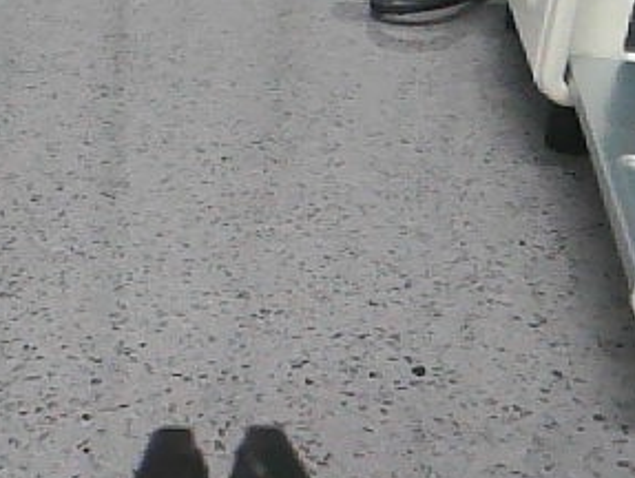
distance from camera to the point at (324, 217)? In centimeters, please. Maybe 35.7 cm.
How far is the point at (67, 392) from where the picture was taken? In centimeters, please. I'd say 26.5 cm.
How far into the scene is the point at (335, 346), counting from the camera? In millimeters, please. About 294 mm from the camera.
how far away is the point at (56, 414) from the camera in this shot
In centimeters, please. Approximately 25.7 cm.
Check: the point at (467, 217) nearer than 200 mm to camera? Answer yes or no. no
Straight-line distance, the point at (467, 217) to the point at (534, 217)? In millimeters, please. It comes to 23 mm.
